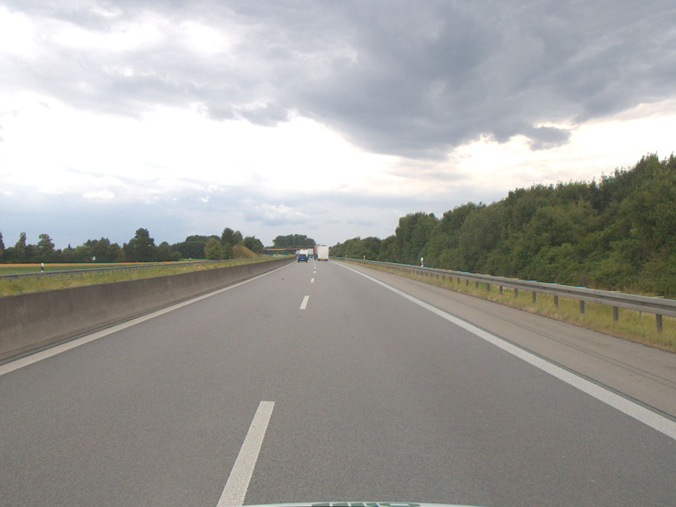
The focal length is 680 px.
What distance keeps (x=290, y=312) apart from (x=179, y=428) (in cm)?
1166

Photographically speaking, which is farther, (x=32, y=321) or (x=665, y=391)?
(x=32, y=321)

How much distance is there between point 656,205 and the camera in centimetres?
5917

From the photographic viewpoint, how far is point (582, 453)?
5.28 meters

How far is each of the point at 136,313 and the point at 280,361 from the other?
7868 mm

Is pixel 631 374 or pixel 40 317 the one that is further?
pixel 40 317

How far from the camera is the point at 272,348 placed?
10961 mm

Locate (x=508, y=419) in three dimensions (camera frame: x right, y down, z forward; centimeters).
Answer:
(157, 146, 634)

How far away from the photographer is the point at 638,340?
1233cm

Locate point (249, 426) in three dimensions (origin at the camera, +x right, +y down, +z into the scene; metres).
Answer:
(-0.79, 1.47, 6.10)

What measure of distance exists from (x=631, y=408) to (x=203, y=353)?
6.09 meters

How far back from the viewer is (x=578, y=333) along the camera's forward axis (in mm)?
13369

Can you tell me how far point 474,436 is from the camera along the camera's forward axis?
5802 millimetres

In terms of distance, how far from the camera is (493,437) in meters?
5.73

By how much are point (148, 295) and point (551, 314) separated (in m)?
10.5

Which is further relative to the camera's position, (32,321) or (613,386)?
(32,321)

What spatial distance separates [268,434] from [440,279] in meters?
30.1

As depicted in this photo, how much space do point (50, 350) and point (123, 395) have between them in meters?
3.92

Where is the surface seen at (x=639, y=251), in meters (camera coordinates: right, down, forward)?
(28.16, -0.19, 64.13)

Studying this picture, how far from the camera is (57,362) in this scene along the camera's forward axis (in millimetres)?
9421

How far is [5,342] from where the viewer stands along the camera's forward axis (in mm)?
9785

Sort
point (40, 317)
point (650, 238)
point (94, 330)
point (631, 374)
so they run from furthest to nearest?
1. point (650, 238)
2. point (94, 330)
3. point (40, 317)
4. point (631, 374)

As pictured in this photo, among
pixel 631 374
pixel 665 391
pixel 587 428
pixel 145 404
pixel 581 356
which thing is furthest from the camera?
pixel 581 356
